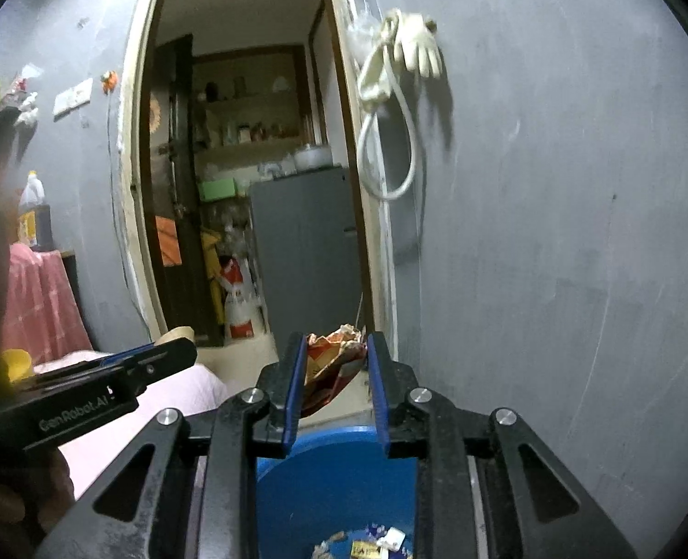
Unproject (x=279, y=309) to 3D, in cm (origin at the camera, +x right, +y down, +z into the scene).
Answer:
(-26.9, 12.8, 115.8)

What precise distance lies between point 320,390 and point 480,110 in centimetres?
60.2

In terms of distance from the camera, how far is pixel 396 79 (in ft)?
1.91

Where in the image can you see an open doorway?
(255, 209)

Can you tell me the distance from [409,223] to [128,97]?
3.154 ft

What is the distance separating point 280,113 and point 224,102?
17.39 inches

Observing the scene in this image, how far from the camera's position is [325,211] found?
114.1cm

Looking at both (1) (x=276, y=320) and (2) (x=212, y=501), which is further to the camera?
(1) (x=276, y=320)

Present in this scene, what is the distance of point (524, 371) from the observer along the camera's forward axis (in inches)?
18.93

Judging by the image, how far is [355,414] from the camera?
93.7cm

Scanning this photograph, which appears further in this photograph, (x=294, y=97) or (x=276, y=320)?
(x=294, y=97)

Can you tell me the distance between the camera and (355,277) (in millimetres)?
1230

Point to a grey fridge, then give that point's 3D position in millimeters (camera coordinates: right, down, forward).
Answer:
(306, 250), at (-152, -116, 1143)

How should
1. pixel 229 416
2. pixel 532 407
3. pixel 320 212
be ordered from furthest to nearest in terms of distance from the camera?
pixel 320 212
pixel 532 407
pixel 229 416

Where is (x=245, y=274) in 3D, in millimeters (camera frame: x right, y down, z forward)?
(-592, -26, 1633)

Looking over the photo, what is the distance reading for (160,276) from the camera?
2.452ft

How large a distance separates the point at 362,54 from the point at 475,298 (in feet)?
2.37

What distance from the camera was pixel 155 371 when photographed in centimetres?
11.7

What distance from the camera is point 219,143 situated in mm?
1715
